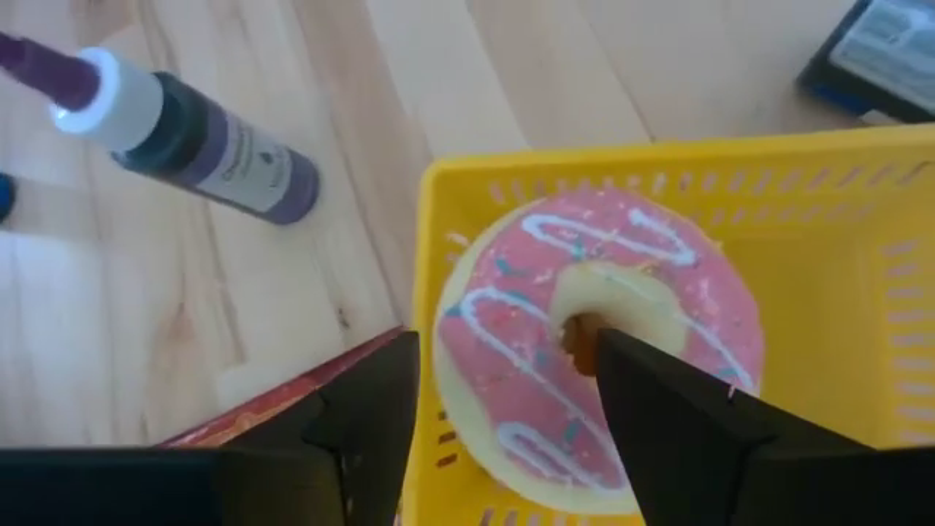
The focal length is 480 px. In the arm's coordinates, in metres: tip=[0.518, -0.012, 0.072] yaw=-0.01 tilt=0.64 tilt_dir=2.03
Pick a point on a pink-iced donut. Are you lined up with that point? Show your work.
Pink-iced donut: pixel (595, 253)
Where the gripper would land if lowered straight down: (517, 350)
Error right in the picture ≈ 0.019 m
Error up in the picture ≈ 0.023 m
Picture right, in the arm's axes = (cos(yaw), sin(yaw)) = (cos(-0.01), sin(-0.01)) = (1.000, -0.010)
Picture up, in the arm's axes = (-sin(yaw), cos(yaw)) = (0.010, 1.000)
Move = error right × picture right + error up × picture up = 0.019 × (1.000, -0.010) + 0.023 × (0.010, 1.000) = (0.019, 0.023) m
New position = tip + move = (0.518, -0.012) + (0.019, 0.023) = (0.537, 0.011) m
Length of the move = √(0.019² + 0.023²) = 0.030 m
Lined up (within 0.02 m)? 0.030 ≥ 0.02, so no
